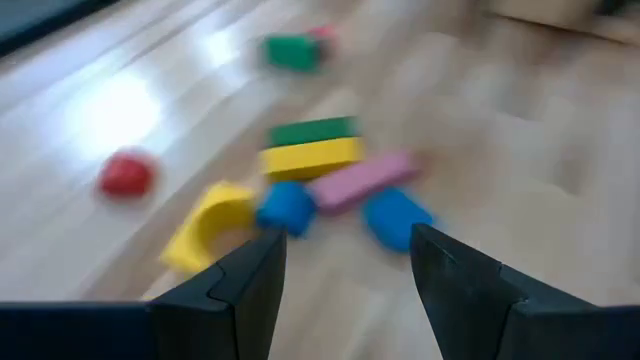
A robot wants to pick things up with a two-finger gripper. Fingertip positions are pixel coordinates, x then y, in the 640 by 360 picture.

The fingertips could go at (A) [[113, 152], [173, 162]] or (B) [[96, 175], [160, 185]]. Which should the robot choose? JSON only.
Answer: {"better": "B", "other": "slips"}

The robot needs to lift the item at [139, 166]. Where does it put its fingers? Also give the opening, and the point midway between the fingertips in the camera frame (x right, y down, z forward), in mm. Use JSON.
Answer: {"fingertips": [[81, 199], [167, 161]], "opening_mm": 69, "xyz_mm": [-157, -3, 258]}

